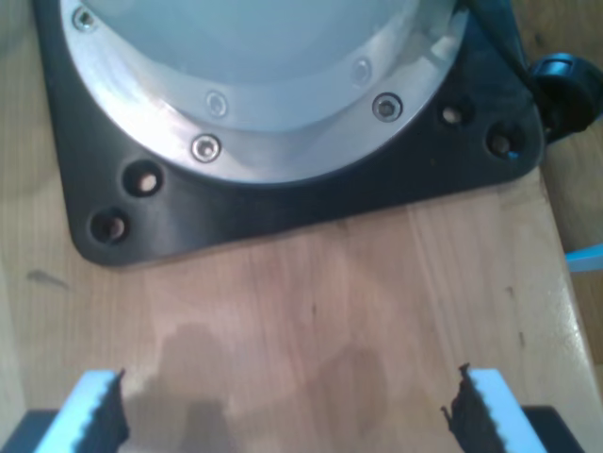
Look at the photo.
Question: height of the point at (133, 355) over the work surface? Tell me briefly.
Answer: It's 0.0 inches up.

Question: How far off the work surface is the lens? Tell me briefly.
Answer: It's 6.8 inches up.

